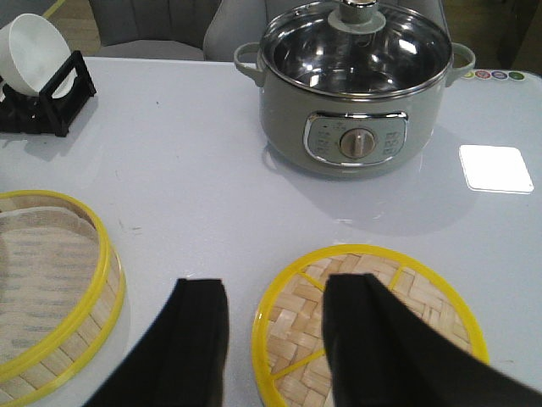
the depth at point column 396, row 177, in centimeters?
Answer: Approximately 57.3 cm
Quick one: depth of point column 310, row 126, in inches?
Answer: Approximately 19.4 in
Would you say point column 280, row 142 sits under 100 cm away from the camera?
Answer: Yes
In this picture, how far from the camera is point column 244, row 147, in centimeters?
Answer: Approximately 62.1 cm
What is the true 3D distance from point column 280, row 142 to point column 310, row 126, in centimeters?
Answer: Approximately 7.0 cm
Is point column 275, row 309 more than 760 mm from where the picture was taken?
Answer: No
